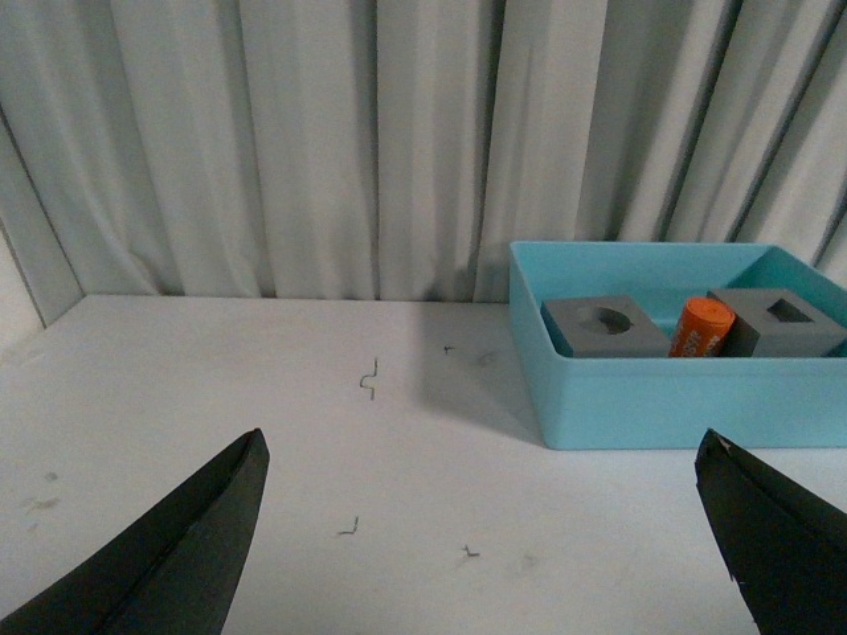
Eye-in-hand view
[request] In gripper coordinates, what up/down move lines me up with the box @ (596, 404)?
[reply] Move 20.0 centimeters down.
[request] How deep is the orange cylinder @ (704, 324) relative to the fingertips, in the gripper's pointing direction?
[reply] The orange cylinder @ (704, 324) is 33.3 centimeters ahead.
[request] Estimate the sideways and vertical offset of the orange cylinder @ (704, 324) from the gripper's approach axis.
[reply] You'd move 24.6 centimeters right and 16.7 centimeters down.
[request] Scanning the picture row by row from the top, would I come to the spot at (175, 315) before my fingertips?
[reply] Yes.
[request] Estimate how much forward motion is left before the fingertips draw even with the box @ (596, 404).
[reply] Around 26.2 centimeters to go.
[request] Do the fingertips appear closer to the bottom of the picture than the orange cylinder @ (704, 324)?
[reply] Yes.
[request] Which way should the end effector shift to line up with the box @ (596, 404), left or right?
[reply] It's right for the box @ (596, 404).
